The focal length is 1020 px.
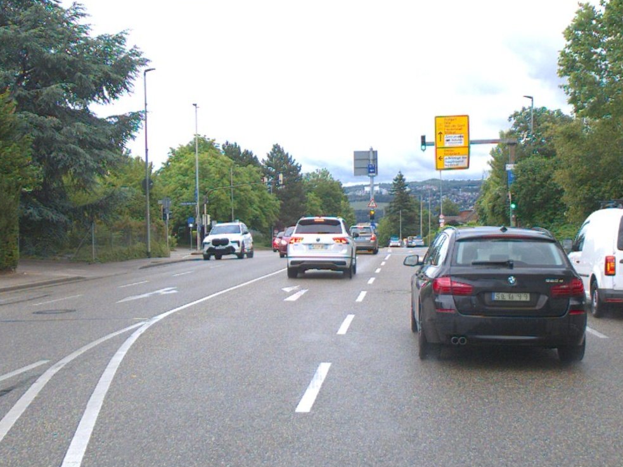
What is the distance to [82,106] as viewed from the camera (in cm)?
4789

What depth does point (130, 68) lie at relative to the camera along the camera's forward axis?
4349cm

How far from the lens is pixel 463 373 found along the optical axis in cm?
1054

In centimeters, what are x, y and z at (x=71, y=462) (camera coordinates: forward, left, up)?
(673, 157, -143)

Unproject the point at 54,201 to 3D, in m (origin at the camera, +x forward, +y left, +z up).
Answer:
(48.15, 12.09, 1.46)

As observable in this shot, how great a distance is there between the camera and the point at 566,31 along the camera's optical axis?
3233 cm

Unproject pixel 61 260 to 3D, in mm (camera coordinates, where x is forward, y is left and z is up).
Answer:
(42078, 10230, -1046)

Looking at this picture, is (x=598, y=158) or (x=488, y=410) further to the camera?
(x=598, y=158)

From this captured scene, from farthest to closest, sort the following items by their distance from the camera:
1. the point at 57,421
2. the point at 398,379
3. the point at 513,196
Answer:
the point at 513,196 → the point at 398,379 → the point at 57,421

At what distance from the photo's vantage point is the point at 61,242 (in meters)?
45.3

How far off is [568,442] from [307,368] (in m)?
4.05

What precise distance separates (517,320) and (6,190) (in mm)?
24131

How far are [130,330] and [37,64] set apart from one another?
28.1 meters

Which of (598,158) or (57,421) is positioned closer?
(57,421)

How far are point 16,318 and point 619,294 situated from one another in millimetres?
10002

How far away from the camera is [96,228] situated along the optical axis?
43277 millimetres

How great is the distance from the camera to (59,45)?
1562 inches

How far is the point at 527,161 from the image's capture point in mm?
56811

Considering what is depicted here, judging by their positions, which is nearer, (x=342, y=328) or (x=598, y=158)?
(x=342, y=328)

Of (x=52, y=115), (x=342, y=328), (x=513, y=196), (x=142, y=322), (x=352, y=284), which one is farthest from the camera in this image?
(x=513, y=196)

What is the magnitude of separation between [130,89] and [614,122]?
819 inches

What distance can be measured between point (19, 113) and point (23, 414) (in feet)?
109

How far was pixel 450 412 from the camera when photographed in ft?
27.1
